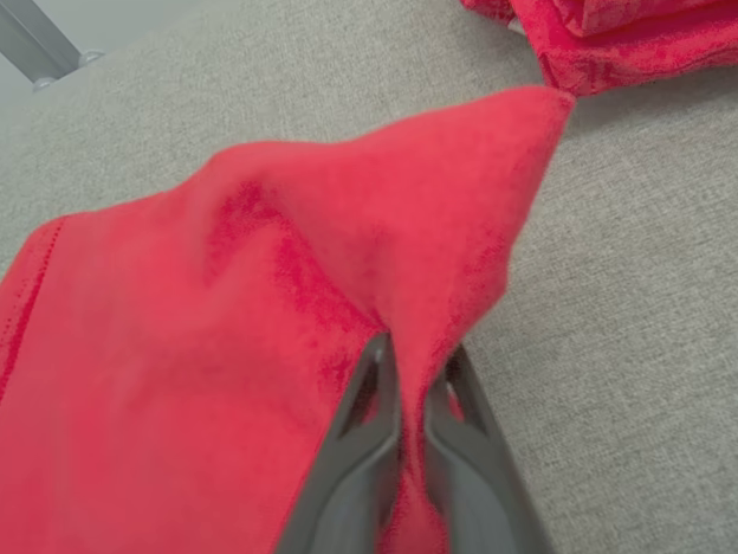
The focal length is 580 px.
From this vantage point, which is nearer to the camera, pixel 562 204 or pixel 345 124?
pixel 562 204

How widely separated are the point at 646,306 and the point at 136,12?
71.3 centimetres

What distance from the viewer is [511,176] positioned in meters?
0.102

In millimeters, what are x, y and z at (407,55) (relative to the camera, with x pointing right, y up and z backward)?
(18, 101, -268)

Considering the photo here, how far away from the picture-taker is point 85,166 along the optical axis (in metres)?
0.313

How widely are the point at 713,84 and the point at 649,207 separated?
0.056 meters

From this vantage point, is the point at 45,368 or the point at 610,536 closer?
the point at 610,536

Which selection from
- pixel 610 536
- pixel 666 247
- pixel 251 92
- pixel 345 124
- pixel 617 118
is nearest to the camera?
pixel 610 536

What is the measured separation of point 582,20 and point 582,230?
0.066m

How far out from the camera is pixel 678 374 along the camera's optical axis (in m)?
0.157

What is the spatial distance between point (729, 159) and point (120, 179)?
264 mm

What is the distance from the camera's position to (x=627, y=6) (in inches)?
6.83

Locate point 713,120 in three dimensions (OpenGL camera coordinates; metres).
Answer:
(0.116, 0.053, -0.192)

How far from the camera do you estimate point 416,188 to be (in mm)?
105

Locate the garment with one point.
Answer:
[201,375]

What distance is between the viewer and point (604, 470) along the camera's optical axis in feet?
0.500

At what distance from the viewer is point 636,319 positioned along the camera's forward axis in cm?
16.8

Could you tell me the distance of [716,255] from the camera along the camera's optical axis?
0.169 m
